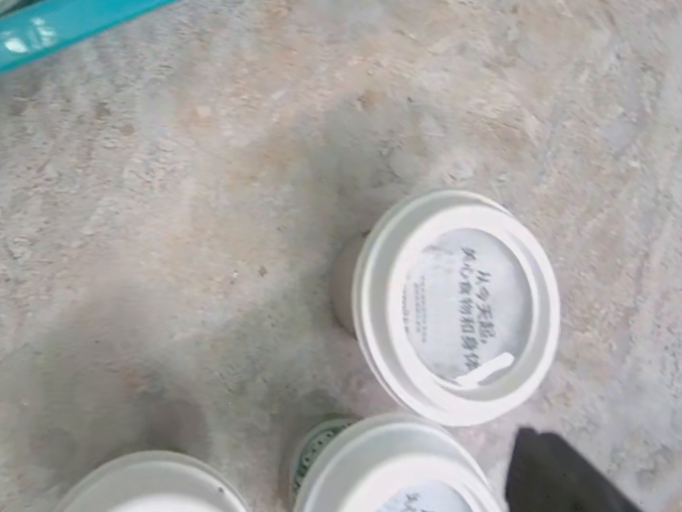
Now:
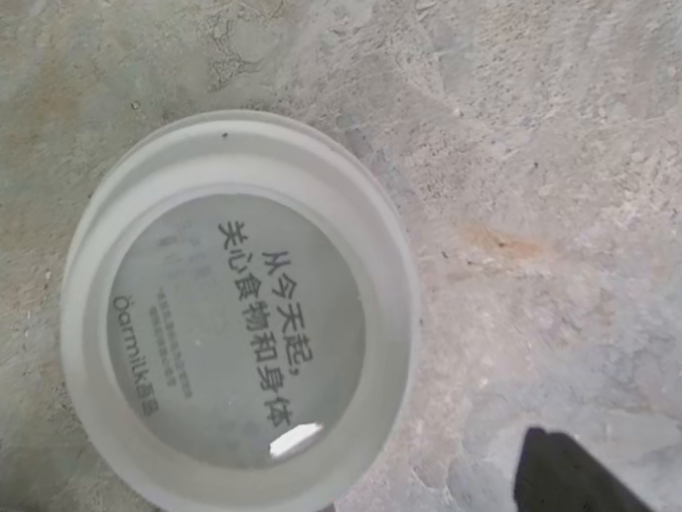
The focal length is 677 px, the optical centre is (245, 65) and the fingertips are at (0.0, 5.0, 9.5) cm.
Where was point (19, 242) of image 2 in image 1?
[221, 245]
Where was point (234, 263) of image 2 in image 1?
[463, 272]
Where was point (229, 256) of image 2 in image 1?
[462, 267]
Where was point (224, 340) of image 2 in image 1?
[447, 314]
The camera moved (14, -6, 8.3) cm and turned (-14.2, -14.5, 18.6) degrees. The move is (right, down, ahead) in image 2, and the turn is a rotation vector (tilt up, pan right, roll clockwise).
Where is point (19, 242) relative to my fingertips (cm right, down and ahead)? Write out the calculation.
In image 1: (221, 245)
Lens distortion: small
Corrected for the turn = (221, 245) rotated by (14.2, 14.5, -18.6) degrees = (423, 48)
Disparity in x = 423 - 19 = 404 px
Pixels from centre = 423 - 245 = 178 px
Depth = (focal length × move right - pixels from centre × move ahead) / disparity = (677 × 14 - 178 × 8.3) / 404 = (9478 - 1477.4) / 404 = 8000.6 / 404 = 19.8 cm
Right of the camera ≈ -6.6 cm
Down from the camera ≈ 4.8 cm
Offset = (right, down, depth) - fingertips = (-6.6, 4.8, 19.8) - (0.0, 5.0, 9.5) = (-6.6, -0.2, 10.3) cm
Between the fingers? no
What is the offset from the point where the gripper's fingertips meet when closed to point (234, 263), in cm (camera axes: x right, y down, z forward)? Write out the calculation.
In image 1: (463, 272)
Lens distortion: small
Corrected for the turn = (463, 272) rotated by (14.2, 14.5, -18.6) degrees = (695, -1)
Disparity in x = 695 - 234 = 461 px
Pixels from centre = 695 - 245 = 450 px
Depth = (focal length × move right - pixels from centre × move ahead) / disparity = (677 × 14 - 450 × 8.3) / 461 = (9478 - 3735) / 461 = 5743 / 461 = 12.5 cm
Right of the camera ≈ -0.2 cm
Down from the camera ≈ 3.4 cm
Offset = (right, down, depth) - fingertips = (-0.2, 3.4, 12.5) - (0.0, 5.0, 9.5) = (-0.2, -1.6, 3.0) cm
Between the fingers? no
